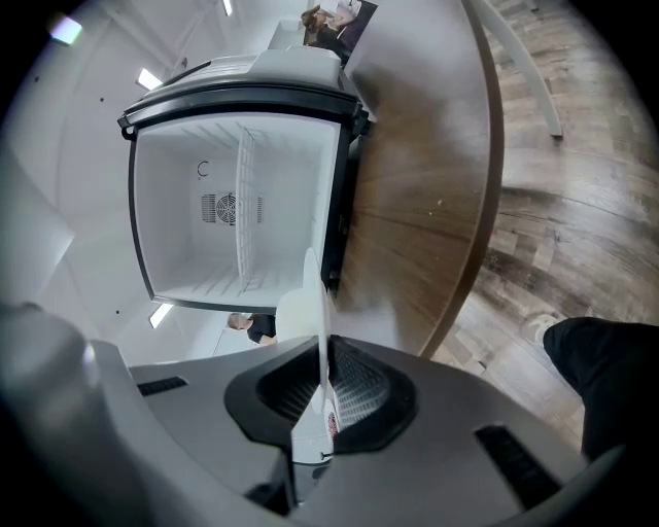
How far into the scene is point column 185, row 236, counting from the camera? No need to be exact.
about 384mm
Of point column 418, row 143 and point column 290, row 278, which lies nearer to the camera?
point column 418, row 143
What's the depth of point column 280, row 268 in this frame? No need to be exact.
about 485mm
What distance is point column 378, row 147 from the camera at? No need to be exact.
about 197mm
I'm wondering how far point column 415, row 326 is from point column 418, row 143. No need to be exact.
about 181mm
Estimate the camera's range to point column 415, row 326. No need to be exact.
about 130mm
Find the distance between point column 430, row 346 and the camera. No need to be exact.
about 115mm
